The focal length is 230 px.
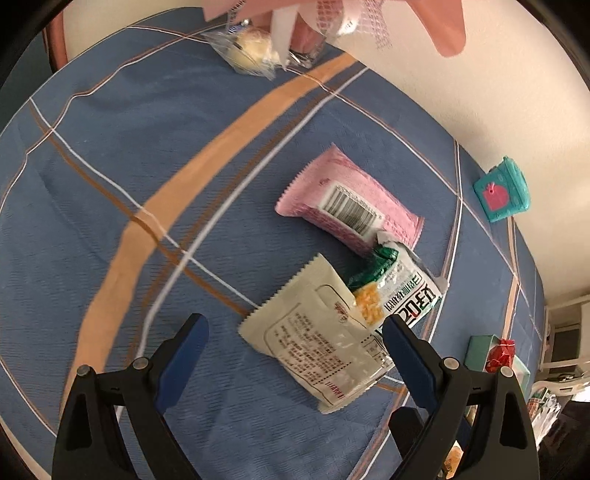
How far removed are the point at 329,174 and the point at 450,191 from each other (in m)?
0.197

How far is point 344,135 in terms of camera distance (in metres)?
0.186

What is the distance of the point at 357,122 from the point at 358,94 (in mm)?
65

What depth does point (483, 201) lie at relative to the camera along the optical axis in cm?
25.5

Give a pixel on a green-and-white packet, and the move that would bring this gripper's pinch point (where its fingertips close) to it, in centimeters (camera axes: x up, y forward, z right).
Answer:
(398, 287), offset (1.5, -1.1, 6.0)

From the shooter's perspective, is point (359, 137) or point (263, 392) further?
point (359, 137)

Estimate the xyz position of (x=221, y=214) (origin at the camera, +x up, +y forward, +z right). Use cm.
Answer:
(2.4, 13.6, -4.6)

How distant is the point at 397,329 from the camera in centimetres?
9.0

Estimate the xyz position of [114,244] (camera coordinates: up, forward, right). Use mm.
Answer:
(5, 109, -111)

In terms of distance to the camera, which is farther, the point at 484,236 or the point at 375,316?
the point at 484,236

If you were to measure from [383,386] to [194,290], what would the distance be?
0.150 m

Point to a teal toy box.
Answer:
(501,191)

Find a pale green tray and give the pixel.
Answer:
(479,347)

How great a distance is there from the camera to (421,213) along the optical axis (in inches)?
7.57

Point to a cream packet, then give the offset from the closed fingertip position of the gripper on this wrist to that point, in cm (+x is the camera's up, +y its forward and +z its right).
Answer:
[321, 350], offset (-1.5, -2.3, 1.4)

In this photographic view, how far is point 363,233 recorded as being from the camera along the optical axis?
134mm

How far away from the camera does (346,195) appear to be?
0.127 meters

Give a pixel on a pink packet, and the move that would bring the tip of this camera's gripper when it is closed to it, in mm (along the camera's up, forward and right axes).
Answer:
(350, 203), offset (64, -3, 33)

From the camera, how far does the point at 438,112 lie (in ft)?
0.882

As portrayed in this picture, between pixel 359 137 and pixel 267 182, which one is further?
pixel 359 137

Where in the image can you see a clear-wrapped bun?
[250,52]

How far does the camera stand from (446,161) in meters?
0.243

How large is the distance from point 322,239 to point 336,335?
0.226 ft
